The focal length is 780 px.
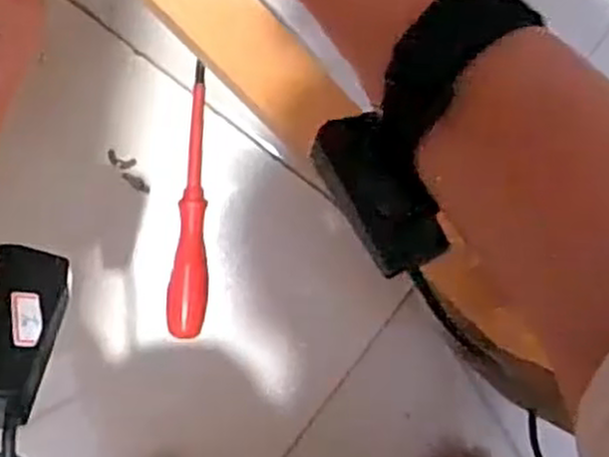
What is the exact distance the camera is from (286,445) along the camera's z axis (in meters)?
0.555

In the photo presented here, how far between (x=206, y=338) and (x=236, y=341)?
21 millimetres

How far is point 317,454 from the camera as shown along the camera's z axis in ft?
1.835

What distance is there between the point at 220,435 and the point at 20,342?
280 mm

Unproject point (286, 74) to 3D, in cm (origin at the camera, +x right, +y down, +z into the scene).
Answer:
(-1.0, -8.8, 44.5)

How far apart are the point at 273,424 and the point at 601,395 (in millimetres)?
350

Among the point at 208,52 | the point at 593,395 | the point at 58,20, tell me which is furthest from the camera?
the point at 58,20

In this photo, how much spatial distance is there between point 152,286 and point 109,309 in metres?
0.034

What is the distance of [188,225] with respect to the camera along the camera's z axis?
1.754ft

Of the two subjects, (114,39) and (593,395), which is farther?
(114,39)

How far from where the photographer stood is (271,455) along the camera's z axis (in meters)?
0.555

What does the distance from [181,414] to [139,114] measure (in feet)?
0.701

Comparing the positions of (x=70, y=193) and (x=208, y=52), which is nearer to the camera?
(x=208, y=52)

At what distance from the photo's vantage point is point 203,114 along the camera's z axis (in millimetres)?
541

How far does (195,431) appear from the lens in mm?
557

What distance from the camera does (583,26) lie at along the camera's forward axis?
57.2cm

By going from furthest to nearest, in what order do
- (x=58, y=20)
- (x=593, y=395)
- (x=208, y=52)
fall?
1. (x=58, y=20)
2. (x=208, y=52)
3. (x=593, y=395)

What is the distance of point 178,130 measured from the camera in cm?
53.7

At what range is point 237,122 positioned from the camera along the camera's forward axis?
0.543m

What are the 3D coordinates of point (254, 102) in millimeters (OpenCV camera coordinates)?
(-29, -73, 451)

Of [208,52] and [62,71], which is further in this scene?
[62,71]

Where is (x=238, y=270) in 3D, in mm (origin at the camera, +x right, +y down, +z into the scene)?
(-47, 30, 553)

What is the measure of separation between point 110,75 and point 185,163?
7.8cm
